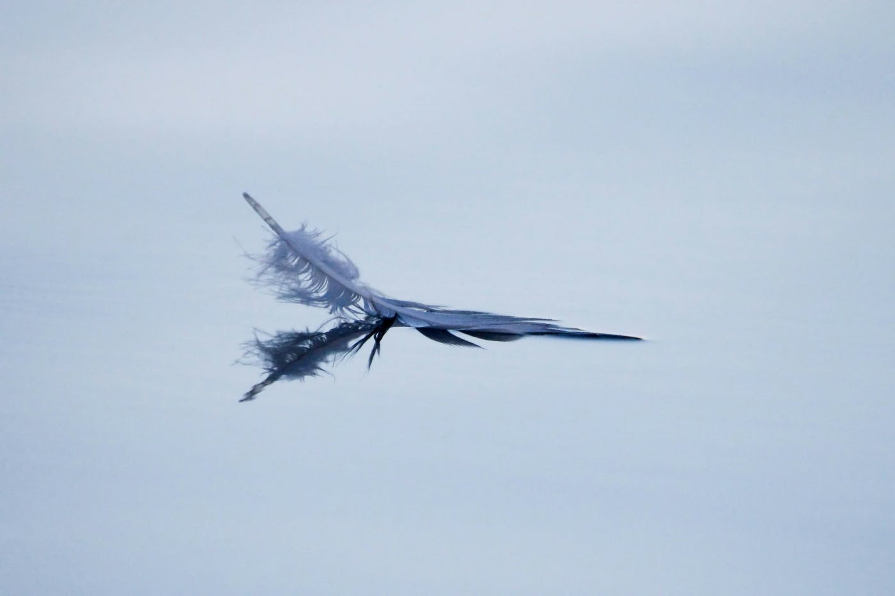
The range from the camera to the feather @ (362, 310) is 439 millimetres.
The span of the feather @ (362, 310) from edge to edge is 21 millimetres.
